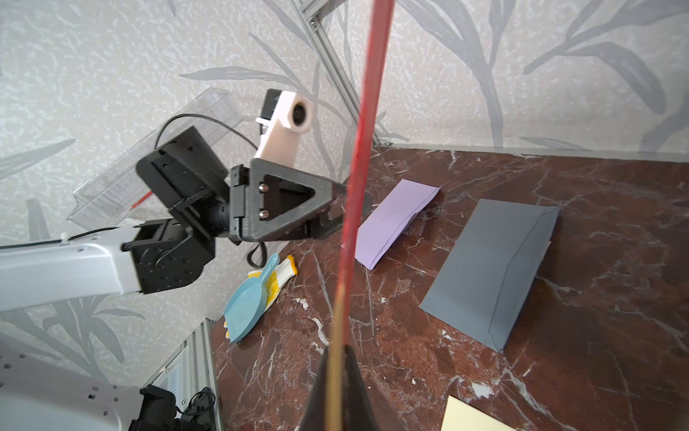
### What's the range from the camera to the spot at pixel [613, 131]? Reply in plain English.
That's 37.0cm.

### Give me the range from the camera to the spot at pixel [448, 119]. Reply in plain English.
It's roughly 57.0cm from the lens.

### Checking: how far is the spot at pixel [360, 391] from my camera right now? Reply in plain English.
Roughly 7.0cm.

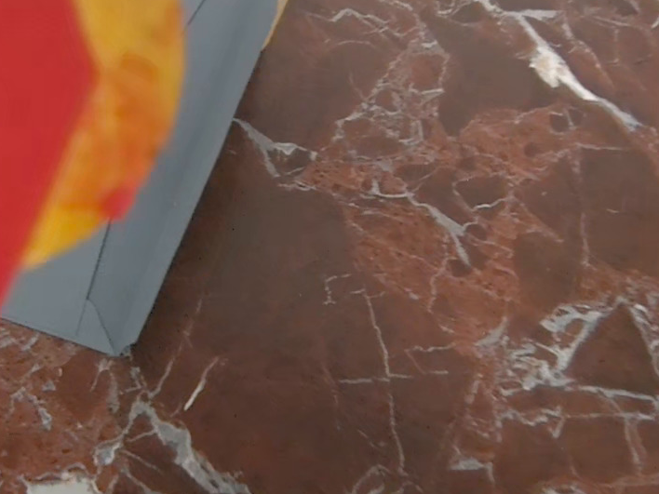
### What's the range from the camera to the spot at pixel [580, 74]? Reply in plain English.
That's 34.0cm.

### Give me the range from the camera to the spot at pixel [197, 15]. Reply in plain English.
It's roughly 28.8cm from the lens.

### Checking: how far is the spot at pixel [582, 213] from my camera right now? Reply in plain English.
Roughly 29.9cm.

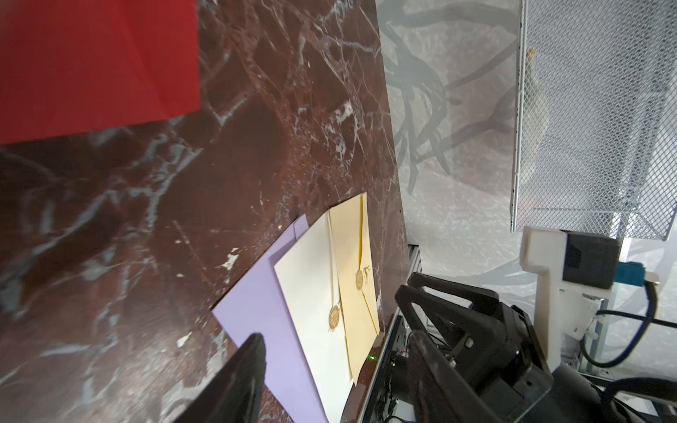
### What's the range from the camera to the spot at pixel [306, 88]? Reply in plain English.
That's 24.4cm.

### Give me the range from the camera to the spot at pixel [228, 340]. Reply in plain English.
It's roughly 16.7cm from the lens.

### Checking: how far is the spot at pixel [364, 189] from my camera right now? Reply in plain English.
Roughly 36.6cm.

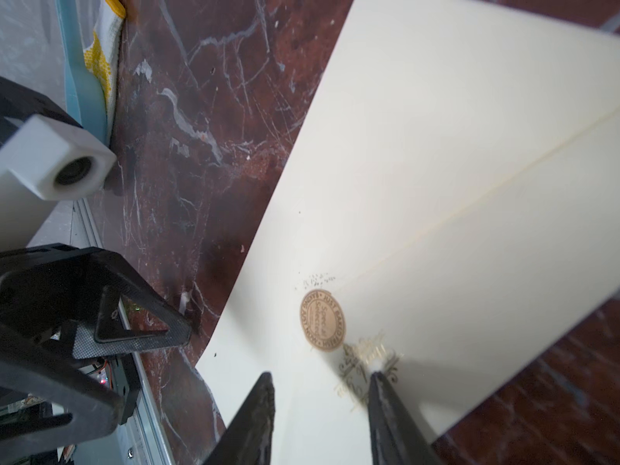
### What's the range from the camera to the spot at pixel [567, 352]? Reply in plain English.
That's 6.1cm.

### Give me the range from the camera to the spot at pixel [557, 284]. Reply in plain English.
It's roughly 6.2cm from the lens.

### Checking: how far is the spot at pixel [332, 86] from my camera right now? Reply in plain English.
Roughly 10.8cm.

